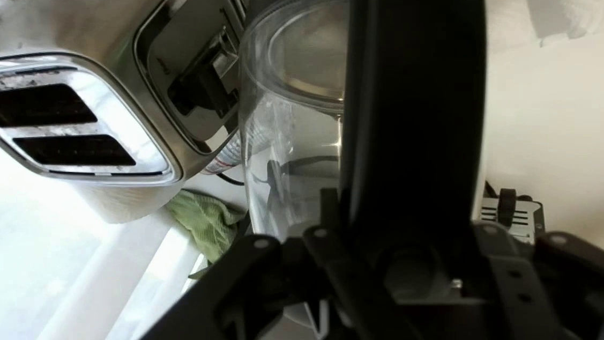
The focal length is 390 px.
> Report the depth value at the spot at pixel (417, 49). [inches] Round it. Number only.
5
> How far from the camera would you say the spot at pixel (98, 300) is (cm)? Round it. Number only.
67
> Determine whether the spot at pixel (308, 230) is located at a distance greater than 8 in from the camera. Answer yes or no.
no
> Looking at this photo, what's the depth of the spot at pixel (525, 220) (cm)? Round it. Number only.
41
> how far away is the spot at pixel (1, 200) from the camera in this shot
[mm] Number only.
580
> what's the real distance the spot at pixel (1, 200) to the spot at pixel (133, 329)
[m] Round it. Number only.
0.31
